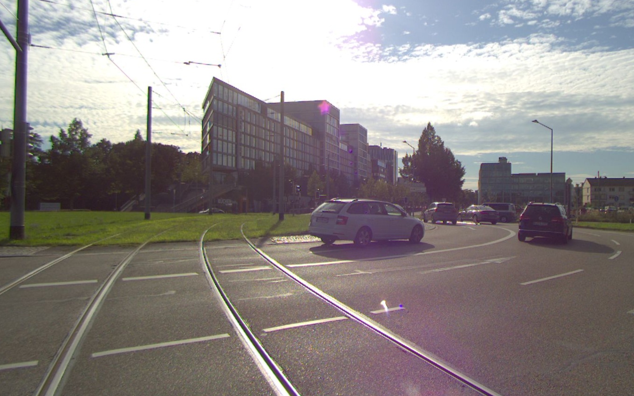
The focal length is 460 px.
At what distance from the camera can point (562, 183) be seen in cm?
3739

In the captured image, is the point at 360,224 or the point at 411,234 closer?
the point at 360,224

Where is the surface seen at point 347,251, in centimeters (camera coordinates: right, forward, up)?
(81, 1176, -133)

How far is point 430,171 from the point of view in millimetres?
70050

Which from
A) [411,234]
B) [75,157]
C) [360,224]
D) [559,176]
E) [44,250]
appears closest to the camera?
[44,250]

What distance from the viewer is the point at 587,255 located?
1160 centimetres

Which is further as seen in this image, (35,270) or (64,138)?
(64,138)

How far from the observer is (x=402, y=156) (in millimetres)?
75735

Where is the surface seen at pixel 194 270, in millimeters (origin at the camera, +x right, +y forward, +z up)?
(-2325, 9158, -1333)

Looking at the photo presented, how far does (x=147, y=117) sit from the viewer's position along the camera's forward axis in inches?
1254

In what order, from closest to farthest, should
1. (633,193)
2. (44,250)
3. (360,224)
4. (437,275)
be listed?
1. (437,275)
2. (44,250)
3. (360,224)
4. (633,193)

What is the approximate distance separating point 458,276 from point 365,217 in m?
5.96

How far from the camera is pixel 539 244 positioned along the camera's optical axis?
46.7 feet

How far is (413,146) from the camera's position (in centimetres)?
7369

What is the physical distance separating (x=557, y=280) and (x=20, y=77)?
15229mm

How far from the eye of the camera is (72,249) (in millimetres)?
12327

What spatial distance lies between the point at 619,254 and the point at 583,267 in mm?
3221

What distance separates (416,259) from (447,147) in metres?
67.0

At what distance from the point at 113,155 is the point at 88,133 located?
441cm

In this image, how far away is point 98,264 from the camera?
9.60 m

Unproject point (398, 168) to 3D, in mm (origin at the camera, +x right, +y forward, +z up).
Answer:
(14135, 77290, 4905)

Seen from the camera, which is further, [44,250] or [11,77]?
[11,77]

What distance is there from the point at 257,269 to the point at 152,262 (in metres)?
2.34
